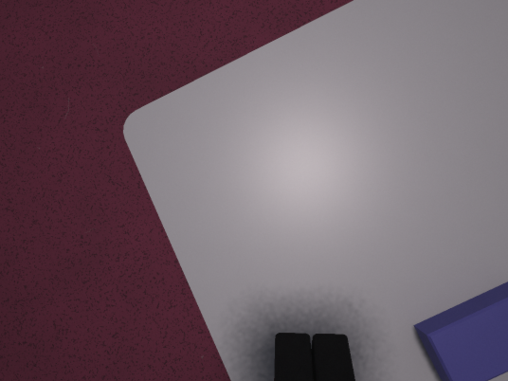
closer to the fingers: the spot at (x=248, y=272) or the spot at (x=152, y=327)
The spot at (x=248, y=272), it's closer.

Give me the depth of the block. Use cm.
The depth is 16.2 centimetres.

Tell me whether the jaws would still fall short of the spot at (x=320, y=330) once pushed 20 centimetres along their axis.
no

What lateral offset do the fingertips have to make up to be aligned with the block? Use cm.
Around 8.8 centimetres right.

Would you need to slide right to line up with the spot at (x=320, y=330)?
yes

